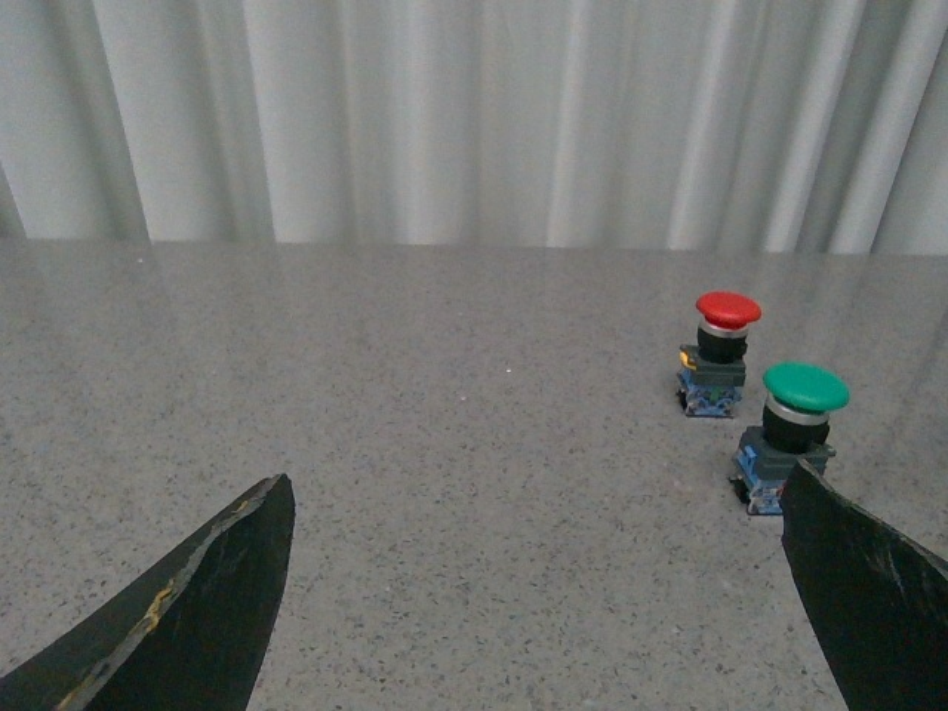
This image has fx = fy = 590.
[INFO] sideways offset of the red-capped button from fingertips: Right 14.6cm.
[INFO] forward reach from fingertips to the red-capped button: 24.7cm.
